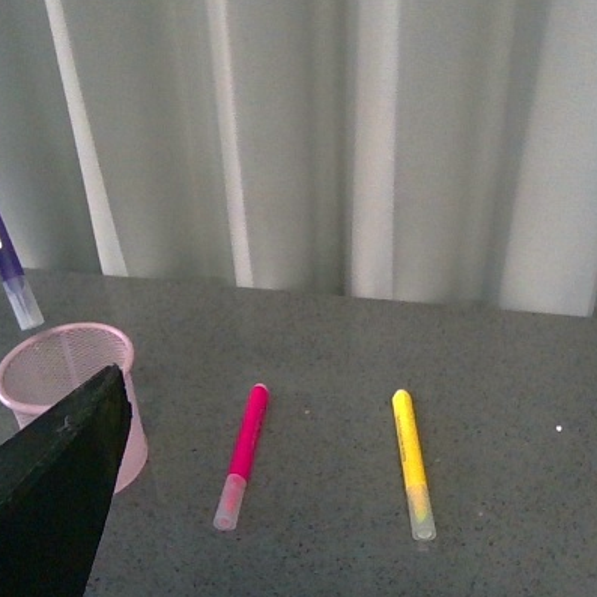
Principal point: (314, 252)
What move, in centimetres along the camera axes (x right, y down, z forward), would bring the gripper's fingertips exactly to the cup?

(-20.0, 5.8, 34.2)

